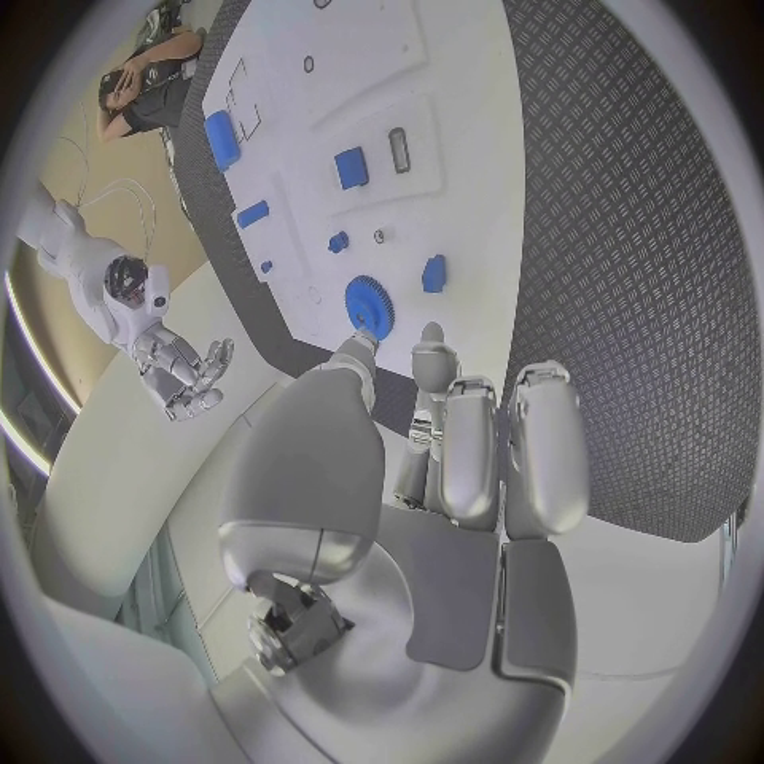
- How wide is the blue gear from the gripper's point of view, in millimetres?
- approx. 58mm
